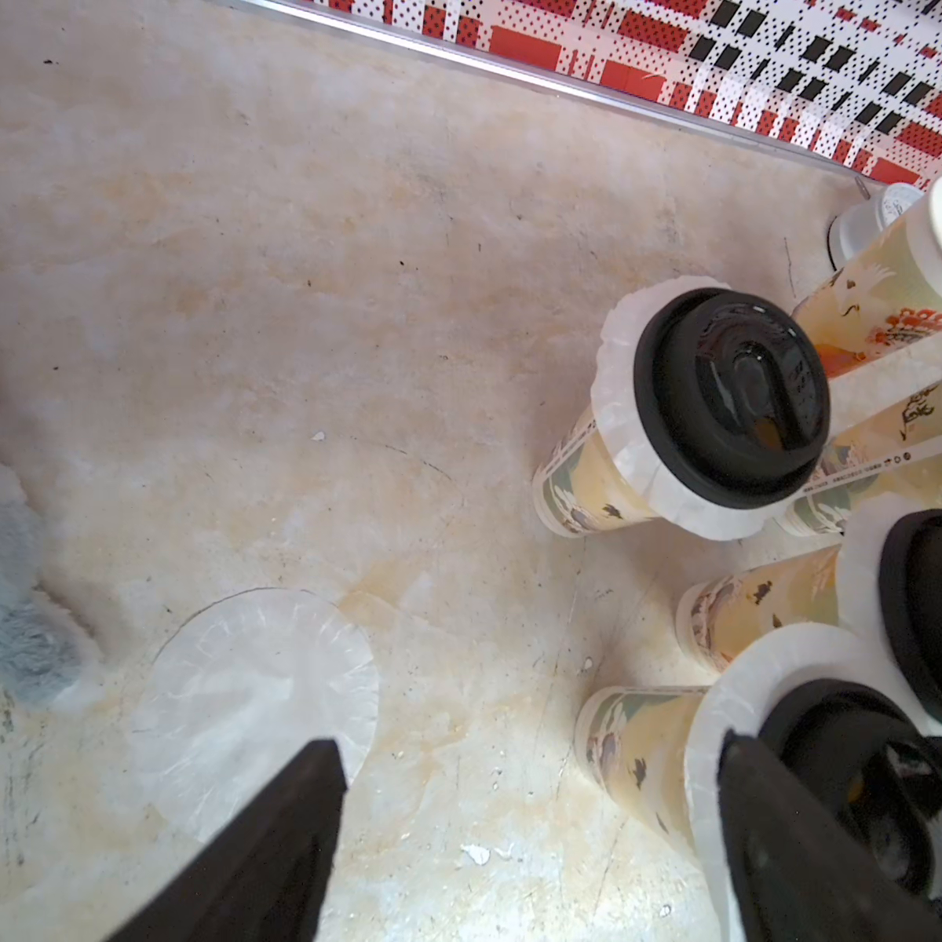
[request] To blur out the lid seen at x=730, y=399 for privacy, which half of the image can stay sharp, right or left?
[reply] left
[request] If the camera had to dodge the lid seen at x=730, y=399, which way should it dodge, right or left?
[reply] left
